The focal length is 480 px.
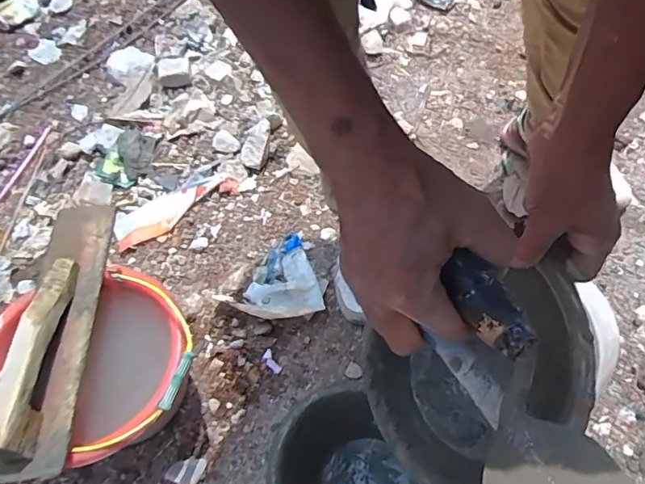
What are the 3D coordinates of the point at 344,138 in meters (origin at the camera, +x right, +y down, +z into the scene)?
(0.012, -0.057, 0.264)

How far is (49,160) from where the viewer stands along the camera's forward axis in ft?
3.88

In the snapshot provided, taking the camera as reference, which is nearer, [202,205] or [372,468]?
[372,468]

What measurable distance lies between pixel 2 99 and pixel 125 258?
663 millimetres

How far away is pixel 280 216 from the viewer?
1.03 meters

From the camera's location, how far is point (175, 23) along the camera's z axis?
138.7cm

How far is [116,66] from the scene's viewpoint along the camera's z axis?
1277mm

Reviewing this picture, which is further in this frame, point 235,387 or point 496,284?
point 235,387

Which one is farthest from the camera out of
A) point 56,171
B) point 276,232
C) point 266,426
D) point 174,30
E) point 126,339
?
point 174,30

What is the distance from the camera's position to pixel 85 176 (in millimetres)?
1115

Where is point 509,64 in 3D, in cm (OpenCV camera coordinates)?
(47.4, -44.9, 117.4)

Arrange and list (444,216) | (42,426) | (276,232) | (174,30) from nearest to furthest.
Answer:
(444,216), (42,426), (276,232), (174,30)

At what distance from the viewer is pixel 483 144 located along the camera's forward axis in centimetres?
106.0

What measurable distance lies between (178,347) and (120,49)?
0.98 m

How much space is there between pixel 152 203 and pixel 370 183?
908 mm

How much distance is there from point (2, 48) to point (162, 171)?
733 mm

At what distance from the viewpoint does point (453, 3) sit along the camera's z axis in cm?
129.3

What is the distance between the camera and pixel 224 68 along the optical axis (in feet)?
4.04

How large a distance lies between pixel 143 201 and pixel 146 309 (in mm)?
409

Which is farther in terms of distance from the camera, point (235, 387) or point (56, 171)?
point (56, 171)

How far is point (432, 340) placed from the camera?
0.980 feet

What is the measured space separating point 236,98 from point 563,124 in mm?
986

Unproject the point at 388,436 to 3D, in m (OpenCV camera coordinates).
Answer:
(0.080, 0.232, 0.566)
